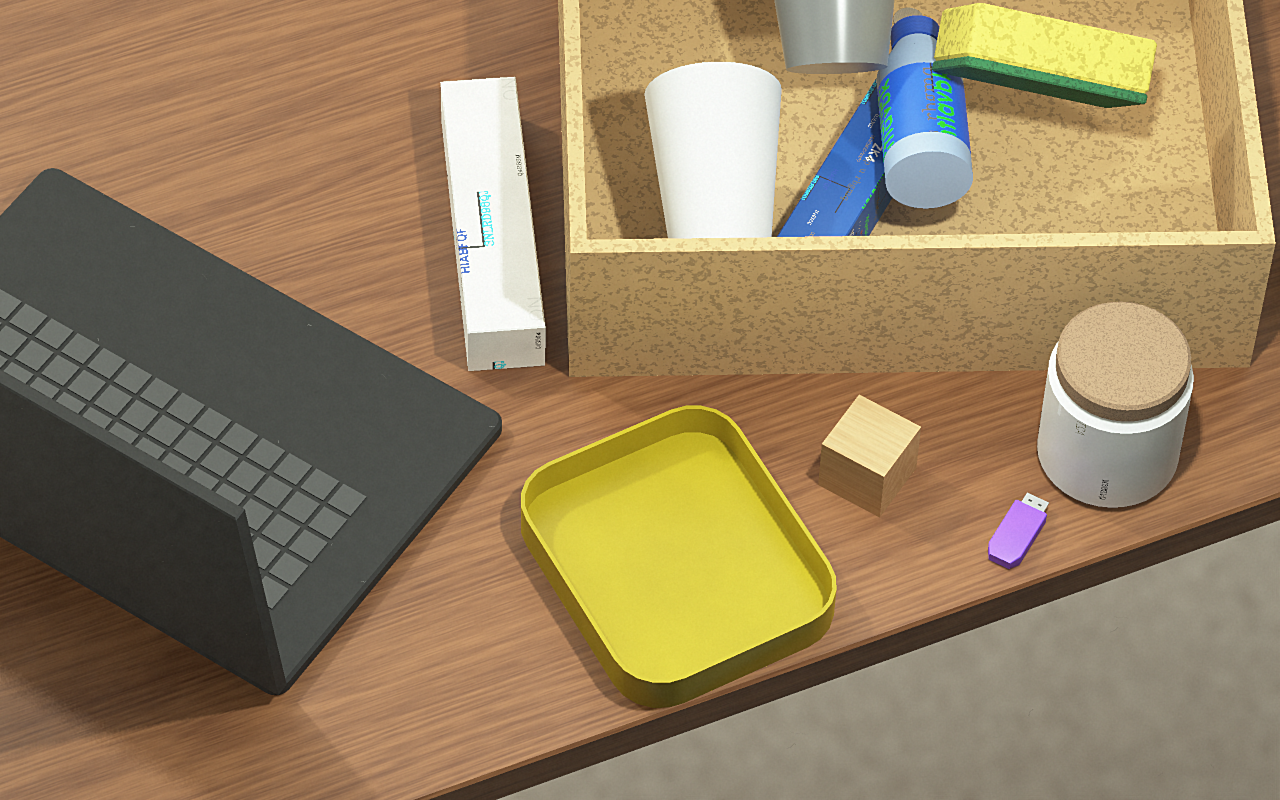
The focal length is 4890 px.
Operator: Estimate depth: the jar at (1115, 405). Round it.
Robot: 2.7 metres
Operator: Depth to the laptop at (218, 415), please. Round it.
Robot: 2.8 metres
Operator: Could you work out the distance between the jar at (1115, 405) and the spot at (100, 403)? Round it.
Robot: 0.6 metres
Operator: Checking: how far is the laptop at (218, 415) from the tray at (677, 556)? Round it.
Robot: 0.3 metres
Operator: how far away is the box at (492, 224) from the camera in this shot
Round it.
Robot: 2.9 metres
